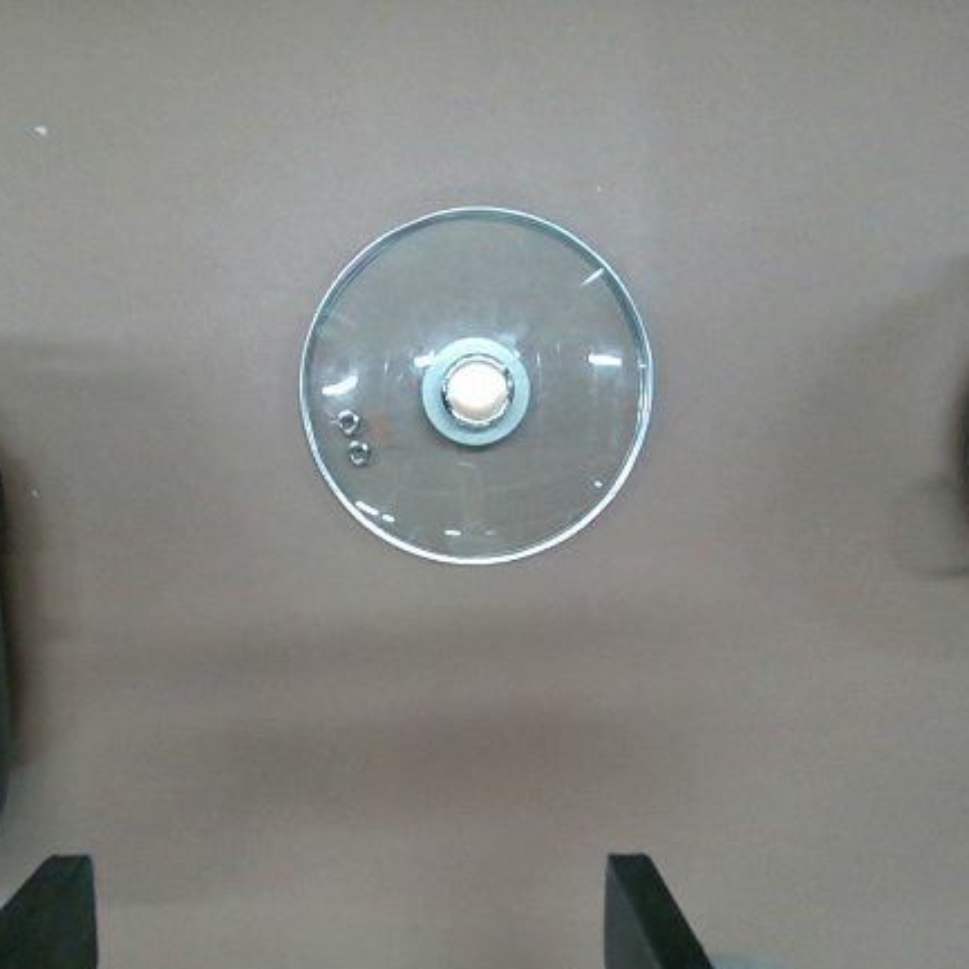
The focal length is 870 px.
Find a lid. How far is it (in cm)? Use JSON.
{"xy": [477, 374], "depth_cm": 57.3}
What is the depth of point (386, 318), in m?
0.587
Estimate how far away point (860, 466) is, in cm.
59.2
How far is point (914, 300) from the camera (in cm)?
57.5
